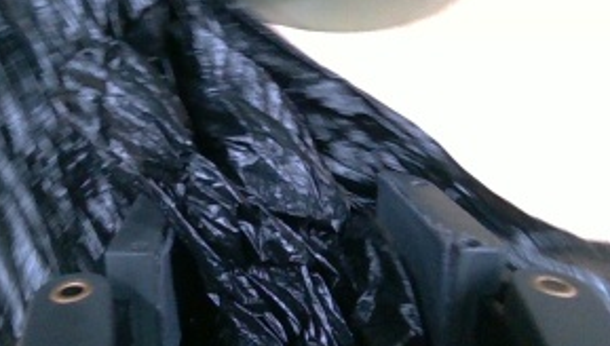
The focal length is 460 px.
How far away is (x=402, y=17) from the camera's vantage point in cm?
15.0

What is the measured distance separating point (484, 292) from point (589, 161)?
0.325 ft

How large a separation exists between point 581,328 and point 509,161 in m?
0.088

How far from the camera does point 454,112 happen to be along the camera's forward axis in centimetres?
14.5

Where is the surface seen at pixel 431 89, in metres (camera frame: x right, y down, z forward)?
(0.038, -0.025, 0.146)

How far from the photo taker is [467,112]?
0.146 m

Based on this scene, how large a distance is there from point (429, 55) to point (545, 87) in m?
0.040

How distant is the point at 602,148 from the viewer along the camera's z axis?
0.508 ft

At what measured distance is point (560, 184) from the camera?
14.6cm

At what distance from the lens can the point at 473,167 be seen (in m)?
0.140

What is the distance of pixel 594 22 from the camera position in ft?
0.569

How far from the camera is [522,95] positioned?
15.4 cm

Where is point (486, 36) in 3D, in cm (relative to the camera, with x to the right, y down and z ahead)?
(5.9, -4.5, 15.9)

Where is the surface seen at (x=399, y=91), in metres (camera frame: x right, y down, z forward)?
(0.028, -0.025, 0.143)

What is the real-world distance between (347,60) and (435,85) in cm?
3.0

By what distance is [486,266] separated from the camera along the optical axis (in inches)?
2.92

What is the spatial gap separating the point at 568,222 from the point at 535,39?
6.3 centimetres

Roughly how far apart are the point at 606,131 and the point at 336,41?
92 millimetres
